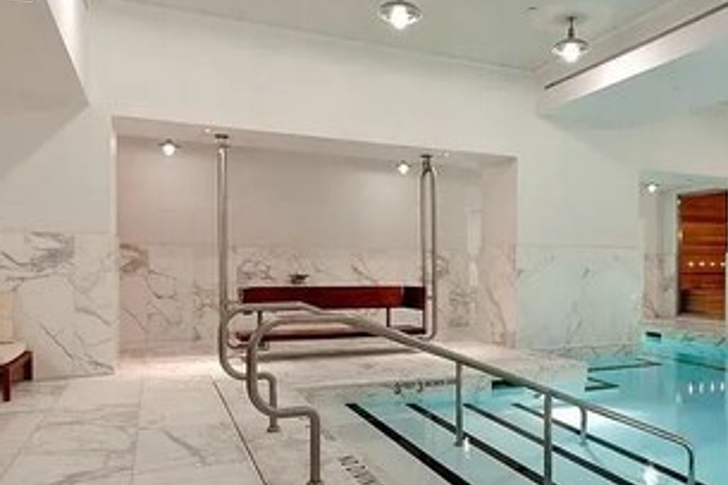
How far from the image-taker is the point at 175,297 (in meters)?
7.54

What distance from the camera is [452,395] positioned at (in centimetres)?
514

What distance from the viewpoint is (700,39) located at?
420 cm

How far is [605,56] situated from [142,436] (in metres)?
4.87

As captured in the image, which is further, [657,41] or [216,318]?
[216,318]

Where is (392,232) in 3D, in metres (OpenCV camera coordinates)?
(0.47, -0.13, 8.30)

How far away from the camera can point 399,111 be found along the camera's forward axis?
592 centimetres

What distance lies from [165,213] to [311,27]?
3216 mm

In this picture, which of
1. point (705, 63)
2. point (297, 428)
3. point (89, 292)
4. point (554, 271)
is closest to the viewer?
point (297, 428)

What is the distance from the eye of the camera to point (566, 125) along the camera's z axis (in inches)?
262

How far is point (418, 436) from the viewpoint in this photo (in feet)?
14.3

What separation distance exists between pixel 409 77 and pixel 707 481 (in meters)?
4.37

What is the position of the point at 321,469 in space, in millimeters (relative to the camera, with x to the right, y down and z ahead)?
(-165, 1017, 2713)

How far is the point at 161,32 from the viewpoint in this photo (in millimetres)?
5307

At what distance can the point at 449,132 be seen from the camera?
20.0 feet

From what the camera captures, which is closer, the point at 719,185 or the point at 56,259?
the point at 56,259

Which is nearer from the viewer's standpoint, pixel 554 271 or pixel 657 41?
pixel 657 41

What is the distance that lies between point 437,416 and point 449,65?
3.56 meters

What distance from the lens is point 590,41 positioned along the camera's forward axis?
543 cm

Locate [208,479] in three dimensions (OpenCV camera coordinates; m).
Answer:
(-0.65, 1.04, 2.73)

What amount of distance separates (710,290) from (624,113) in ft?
19.0

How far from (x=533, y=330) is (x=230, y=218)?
3976mm

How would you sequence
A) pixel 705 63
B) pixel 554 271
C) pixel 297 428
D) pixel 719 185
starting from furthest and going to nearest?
pixel 719 185 → pixel 554 271 → pixel 705 63 → pixel 297 428
